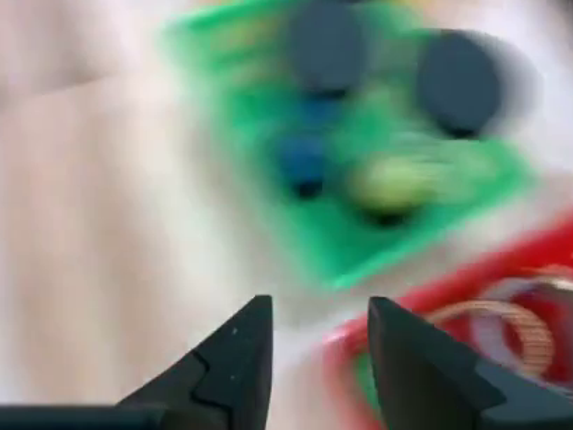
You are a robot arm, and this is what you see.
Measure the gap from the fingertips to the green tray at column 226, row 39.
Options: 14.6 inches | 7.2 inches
7.2 inches
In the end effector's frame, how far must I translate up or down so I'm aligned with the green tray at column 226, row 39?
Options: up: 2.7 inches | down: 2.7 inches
up: 2.7 inches
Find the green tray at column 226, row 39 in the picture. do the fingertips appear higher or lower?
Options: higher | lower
lower
